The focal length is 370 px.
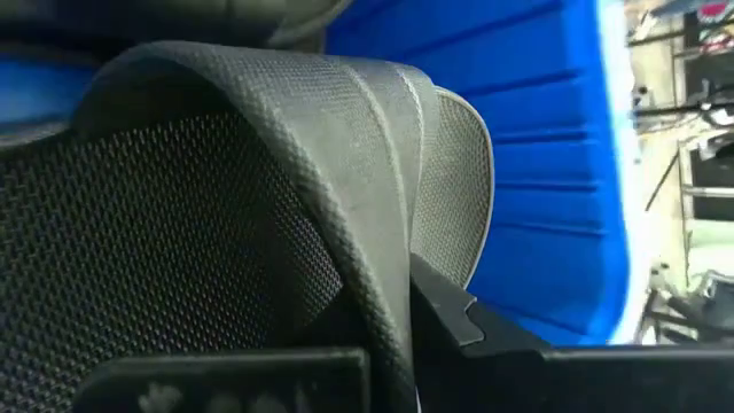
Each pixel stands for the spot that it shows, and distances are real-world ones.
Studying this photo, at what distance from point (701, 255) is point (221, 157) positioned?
5619mm

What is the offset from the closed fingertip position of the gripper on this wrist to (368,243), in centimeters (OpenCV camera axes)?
(-1.0, -1.2, -4.2)

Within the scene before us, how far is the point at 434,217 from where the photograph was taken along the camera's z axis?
0.465ft

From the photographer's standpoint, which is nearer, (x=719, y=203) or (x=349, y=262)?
(x=349, y=262)

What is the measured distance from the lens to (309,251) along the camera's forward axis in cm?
11.7

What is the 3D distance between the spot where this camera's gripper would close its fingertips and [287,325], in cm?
4.1

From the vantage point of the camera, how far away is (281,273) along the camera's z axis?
117 millimetres

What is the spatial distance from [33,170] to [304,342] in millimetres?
78

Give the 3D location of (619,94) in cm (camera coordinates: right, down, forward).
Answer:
(12.5, -5.4, 18.1)

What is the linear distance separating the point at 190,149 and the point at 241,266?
3.7 cm

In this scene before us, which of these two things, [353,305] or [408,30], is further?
[408,30]

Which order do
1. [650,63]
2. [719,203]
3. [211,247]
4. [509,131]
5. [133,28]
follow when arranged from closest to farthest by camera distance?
[211,247] < [133,28] < [509,131] < [650,63] < [719,203]

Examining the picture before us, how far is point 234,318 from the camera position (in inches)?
4.40

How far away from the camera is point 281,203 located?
113 mm

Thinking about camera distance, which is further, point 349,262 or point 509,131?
point 509,131

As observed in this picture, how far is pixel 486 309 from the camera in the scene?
0.072m

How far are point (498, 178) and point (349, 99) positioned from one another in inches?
7.02

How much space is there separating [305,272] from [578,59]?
159 millimetres

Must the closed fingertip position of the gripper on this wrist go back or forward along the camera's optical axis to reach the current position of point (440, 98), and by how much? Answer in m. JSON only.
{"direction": "forward", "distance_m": 0.028}

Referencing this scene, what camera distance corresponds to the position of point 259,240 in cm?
11.4

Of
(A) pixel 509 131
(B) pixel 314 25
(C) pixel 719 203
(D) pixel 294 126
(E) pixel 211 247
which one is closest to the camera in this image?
(D) pixel 294 126

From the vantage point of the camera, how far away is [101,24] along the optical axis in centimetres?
13.1

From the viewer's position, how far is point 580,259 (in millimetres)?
226

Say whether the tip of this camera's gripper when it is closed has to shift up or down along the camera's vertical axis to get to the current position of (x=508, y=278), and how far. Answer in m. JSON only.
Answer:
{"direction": "down", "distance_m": 0.032}

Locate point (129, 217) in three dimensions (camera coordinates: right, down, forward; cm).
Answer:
(-6.2, 0.3, 9.7)

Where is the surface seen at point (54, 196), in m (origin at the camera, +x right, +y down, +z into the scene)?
(-0.074, -0.002, 0.088)

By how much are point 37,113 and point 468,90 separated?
0.660ft
